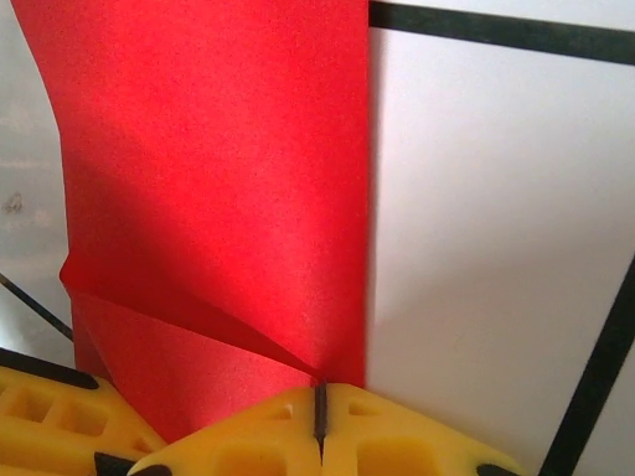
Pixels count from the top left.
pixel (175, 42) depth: 0.097 metres
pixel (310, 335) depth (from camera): 0.093 metres
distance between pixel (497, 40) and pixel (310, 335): 0.059 metres
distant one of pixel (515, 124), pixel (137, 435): Pixel (137, 435)
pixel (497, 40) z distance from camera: 0.070 metres
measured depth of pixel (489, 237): 0.075 metres
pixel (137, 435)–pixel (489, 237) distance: 0.092 metres
